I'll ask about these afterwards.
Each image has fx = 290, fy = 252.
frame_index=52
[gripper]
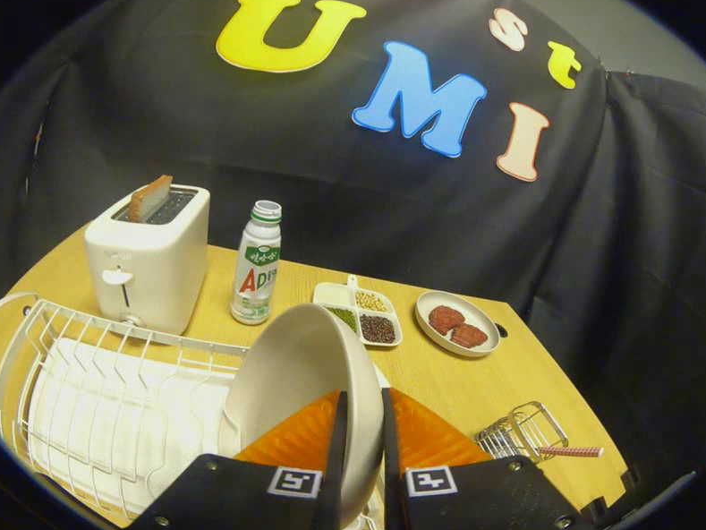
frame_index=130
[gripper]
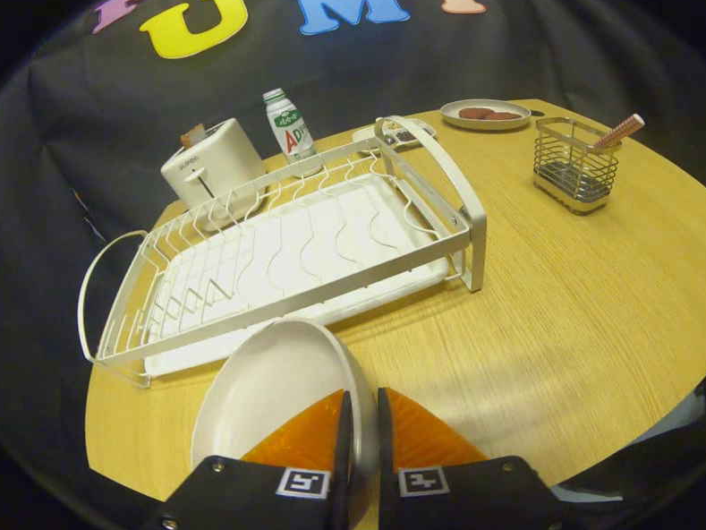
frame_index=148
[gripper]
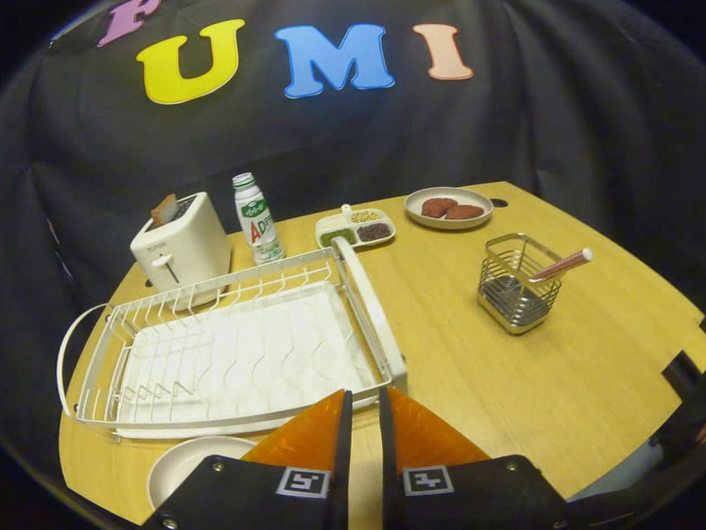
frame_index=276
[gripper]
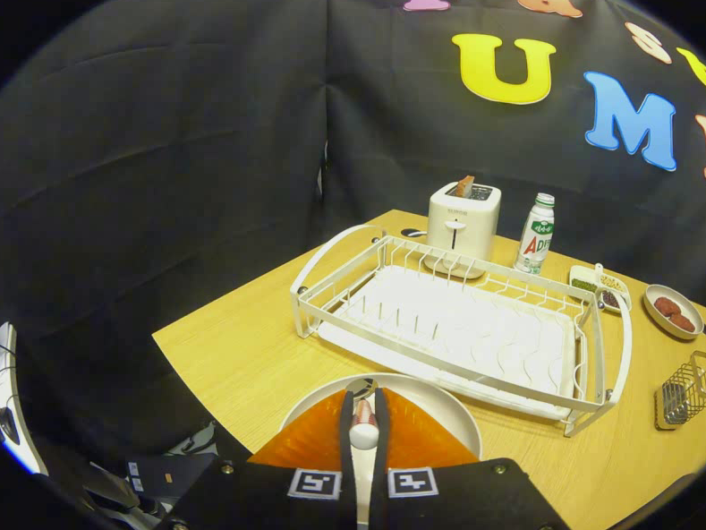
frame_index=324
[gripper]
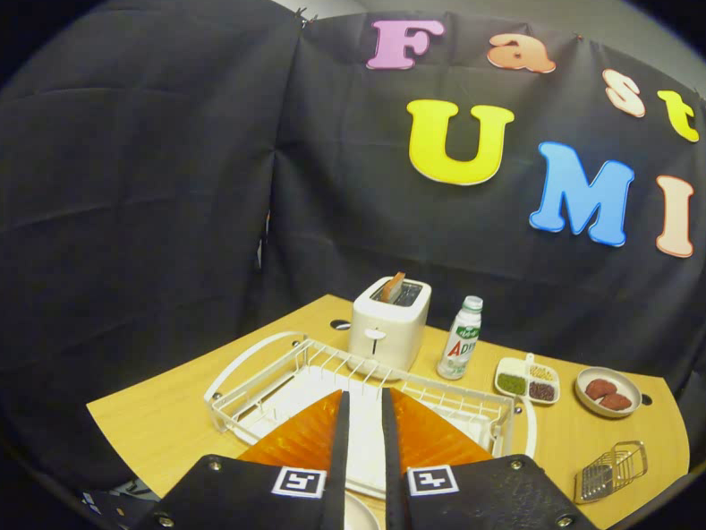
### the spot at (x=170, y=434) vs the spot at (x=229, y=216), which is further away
spot at (x=229, y=216)

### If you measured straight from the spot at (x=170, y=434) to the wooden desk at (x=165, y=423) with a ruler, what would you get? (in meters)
0.029

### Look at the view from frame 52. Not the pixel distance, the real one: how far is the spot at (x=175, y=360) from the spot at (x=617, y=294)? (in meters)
1.185

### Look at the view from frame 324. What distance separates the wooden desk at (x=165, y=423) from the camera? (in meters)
0.342

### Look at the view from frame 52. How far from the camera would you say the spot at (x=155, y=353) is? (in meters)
0.295

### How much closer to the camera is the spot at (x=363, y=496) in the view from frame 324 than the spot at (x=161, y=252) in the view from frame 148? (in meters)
0.134

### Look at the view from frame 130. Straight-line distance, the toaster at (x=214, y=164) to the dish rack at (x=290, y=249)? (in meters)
0.205

